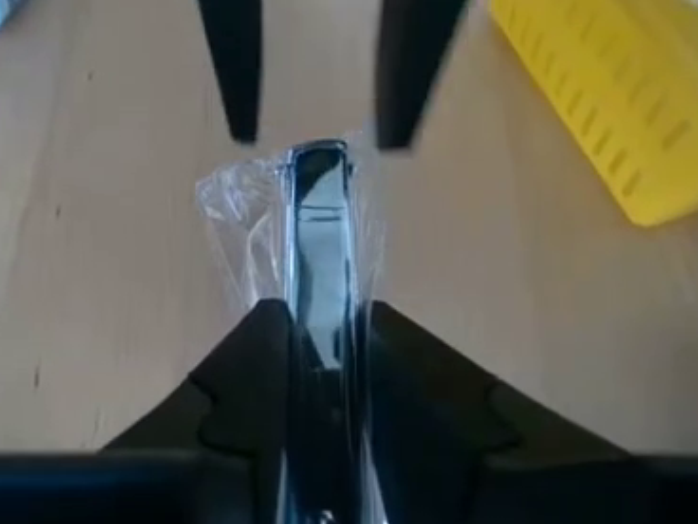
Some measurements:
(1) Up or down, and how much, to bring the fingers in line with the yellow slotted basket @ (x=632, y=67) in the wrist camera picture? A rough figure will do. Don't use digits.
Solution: Four centimetres up
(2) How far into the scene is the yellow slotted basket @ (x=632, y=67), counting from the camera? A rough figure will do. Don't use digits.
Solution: Fifteen centimetres
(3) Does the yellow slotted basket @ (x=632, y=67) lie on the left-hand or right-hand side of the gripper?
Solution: Right
